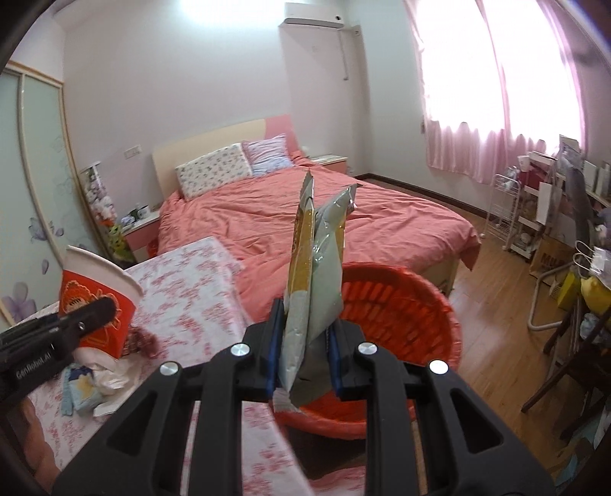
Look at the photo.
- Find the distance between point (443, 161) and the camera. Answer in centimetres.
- 200.7 centimetres.
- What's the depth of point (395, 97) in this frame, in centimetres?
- 223.0 centimetres.
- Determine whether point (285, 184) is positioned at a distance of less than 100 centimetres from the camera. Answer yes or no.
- No.
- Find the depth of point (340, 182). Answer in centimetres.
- 163.9 centimetres.
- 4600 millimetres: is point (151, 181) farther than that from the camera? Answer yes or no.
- No.
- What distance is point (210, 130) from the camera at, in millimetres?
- 2016 millimetres.
